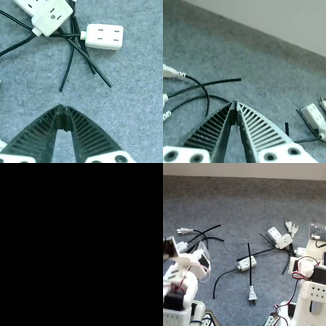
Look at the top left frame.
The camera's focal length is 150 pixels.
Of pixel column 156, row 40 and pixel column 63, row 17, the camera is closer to pixel column 63, row 17.
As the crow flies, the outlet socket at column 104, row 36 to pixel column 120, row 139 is 0.151 m.
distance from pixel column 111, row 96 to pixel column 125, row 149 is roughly 0.082 m
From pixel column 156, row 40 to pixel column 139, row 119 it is 0.121 m.
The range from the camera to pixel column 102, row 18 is 0.229 m.
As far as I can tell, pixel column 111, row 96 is 0.231 m from the camera.
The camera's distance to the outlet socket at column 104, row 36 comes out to 0.207 m.
